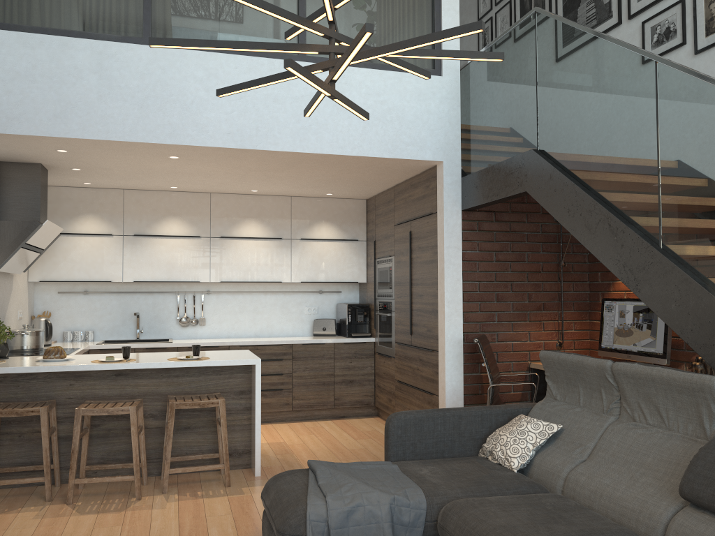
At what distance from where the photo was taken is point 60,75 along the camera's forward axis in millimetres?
4239

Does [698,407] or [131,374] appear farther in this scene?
[131,374]

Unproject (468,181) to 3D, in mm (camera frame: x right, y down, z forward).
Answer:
(888, -693, 4939)

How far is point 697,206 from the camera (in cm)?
283

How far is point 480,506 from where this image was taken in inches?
104

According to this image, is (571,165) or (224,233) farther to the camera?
(224,233)

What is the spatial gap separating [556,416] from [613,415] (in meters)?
0.37

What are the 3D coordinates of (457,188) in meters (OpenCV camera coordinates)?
(0.82, -0.65, 5.06)

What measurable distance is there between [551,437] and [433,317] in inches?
76.6

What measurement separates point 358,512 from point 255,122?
2.98 m

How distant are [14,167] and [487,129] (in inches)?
149

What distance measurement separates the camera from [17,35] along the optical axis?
4173 mm

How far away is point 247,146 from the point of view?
4581mm

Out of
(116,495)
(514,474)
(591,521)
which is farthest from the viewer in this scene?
(116,495)

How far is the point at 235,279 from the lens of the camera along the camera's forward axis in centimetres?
657

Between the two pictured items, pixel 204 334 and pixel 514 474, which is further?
pixel 204 334

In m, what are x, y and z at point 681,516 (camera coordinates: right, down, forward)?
(1.23, 0.94, 2.35)

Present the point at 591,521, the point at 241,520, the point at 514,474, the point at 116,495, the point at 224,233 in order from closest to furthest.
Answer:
the point at 591,521 → the point at 514,474 → the point at 241,520 → the point at 116,495 → the point at 224,233

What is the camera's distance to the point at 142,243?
20.7 feet

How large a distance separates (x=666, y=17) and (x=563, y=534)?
3.88 metres

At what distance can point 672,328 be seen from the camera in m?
2.91

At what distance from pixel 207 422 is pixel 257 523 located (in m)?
1.23

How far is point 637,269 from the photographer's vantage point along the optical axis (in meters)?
3.14
